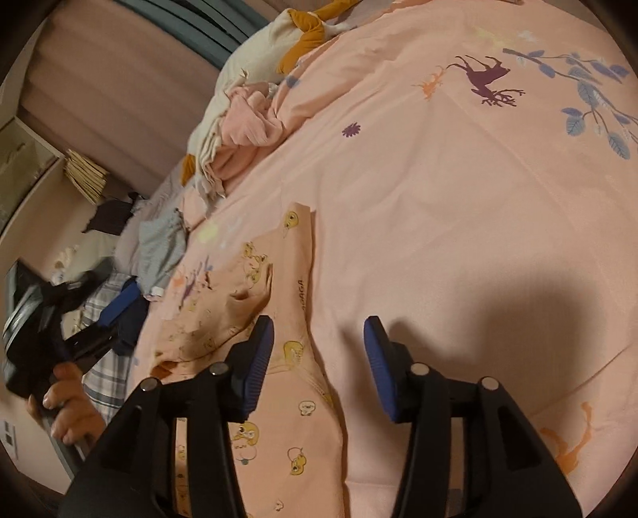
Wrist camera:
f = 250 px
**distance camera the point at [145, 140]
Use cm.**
108.1 centimeters.

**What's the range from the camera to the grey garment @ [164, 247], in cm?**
60.0 centimeters.

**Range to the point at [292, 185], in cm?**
31.6 centimeters.

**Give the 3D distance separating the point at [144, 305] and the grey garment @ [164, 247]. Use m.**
0.227 meters.

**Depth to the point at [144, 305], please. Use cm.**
63.8 centimeters.

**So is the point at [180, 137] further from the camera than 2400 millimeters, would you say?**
Nope.

